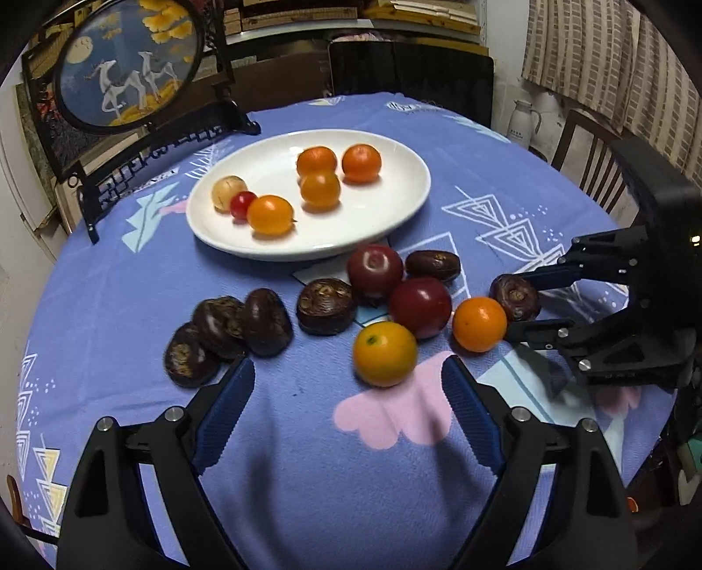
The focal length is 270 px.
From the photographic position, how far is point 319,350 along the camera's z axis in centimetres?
16.8

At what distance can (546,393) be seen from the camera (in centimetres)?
13.2

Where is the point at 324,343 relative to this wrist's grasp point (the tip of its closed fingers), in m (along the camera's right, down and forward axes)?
(-0.014, 0.001, 0.041)

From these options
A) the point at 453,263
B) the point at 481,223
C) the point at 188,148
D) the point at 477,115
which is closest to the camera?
the point at 453,263

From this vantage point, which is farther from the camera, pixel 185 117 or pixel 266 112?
pixel 266 112

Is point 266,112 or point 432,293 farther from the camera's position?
point 266,112

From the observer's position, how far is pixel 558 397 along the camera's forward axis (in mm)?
128

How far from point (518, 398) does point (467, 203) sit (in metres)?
0.208

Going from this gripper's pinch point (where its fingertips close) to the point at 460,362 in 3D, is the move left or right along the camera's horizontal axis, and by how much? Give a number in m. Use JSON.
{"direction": "right", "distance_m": 0.046}

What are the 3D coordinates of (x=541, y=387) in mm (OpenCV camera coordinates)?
(128, 66, 136)

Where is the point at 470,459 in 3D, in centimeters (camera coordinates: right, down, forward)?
(6.8, 9.5, 11.6)

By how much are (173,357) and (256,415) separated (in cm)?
6.7

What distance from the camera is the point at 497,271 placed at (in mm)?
202

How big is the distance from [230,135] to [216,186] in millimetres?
354

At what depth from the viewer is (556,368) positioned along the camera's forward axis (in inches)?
5.57

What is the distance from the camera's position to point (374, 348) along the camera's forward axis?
136 millimetres

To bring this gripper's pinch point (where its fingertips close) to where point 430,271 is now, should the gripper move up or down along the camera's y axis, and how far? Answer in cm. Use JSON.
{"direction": "up", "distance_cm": 4.6}

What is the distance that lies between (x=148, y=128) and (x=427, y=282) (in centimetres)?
52.6

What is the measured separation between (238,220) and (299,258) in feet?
0.342

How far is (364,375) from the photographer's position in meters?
0.142

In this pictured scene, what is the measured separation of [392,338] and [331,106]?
61.8cm

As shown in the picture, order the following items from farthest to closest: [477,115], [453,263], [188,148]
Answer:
[477,115] → [188,148] → [453,263]

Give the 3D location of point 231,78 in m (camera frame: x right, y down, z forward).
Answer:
(-0.239, -0.435, 0.394)

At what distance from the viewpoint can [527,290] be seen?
165 millimetres

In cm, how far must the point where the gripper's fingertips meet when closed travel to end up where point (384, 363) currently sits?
2.0

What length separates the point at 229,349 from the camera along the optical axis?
14.9 cm
